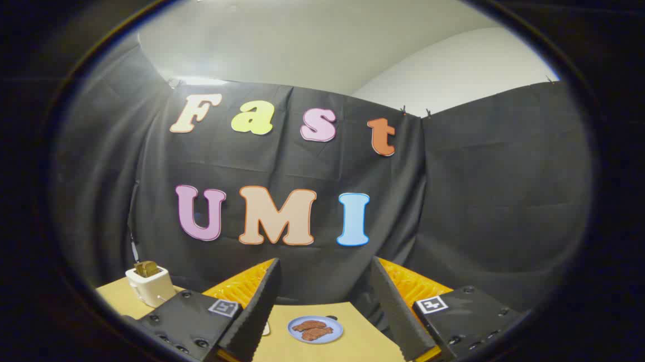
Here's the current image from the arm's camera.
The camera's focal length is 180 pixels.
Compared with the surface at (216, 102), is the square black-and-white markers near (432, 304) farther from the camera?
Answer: no
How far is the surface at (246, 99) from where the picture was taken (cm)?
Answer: ~95.5 centimetres
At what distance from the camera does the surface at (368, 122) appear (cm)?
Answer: ~107.0 centimetres
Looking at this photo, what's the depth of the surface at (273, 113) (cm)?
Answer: ~95.6 centimetres
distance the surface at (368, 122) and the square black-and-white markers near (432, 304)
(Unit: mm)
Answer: ~1149 millimetres
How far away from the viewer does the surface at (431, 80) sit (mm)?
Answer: ~1041 millimetres
